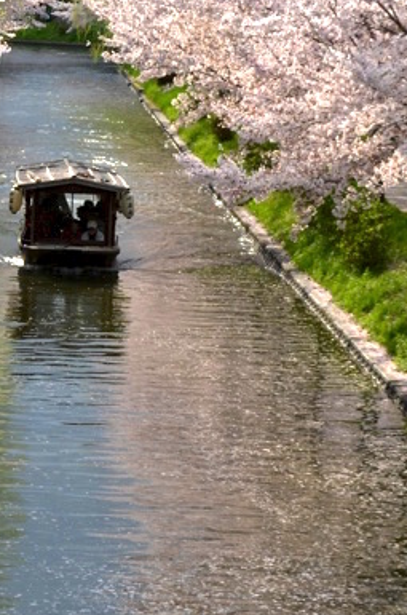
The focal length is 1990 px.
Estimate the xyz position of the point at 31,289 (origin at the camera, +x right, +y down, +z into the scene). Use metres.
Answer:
(-2.73, -0.28, 31.54)

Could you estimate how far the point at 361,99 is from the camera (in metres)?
23.6

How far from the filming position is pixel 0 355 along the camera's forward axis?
25.6 meters

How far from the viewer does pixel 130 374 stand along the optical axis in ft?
80.7

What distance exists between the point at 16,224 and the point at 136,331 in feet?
36.8

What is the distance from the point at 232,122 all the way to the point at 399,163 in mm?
8124

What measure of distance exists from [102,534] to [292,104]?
12277 mm

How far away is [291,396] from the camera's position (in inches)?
931

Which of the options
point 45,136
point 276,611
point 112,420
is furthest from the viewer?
point 45,136

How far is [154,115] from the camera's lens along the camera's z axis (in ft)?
214

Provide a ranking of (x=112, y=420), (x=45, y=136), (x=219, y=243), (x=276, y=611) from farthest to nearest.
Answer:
(x=45, y=136) > (x=219, y=243) > (x=112, y=420) > (x=276, y=611)

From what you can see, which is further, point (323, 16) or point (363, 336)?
point (363, 336)

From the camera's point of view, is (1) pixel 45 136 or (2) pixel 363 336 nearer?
(2) pixel 363 336

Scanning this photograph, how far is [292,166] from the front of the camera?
2846cm

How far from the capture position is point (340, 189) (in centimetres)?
2905

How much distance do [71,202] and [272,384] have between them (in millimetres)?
13403

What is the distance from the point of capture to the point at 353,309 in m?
28.6

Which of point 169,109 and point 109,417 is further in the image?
point 169,109

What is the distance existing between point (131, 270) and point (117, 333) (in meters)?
6.20

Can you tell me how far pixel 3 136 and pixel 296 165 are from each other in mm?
27644

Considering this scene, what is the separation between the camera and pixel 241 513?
1805 centimetres

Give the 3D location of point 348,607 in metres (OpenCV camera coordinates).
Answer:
(1.10, 2.27, 15.37)

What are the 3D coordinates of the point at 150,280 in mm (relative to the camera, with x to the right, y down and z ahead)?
(-866, -446, 32779)
